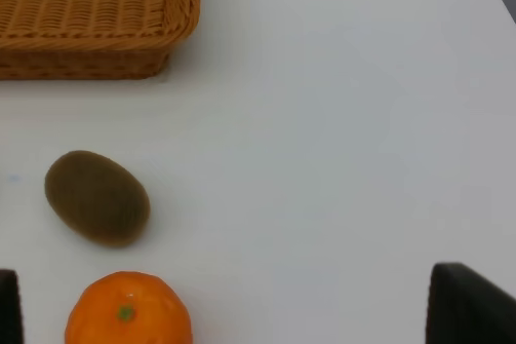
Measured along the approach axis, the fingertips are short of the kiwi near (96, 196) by 27cm.
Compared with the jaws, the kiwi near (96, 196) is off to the left.
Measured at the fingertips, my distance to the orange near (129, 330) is 23cm.
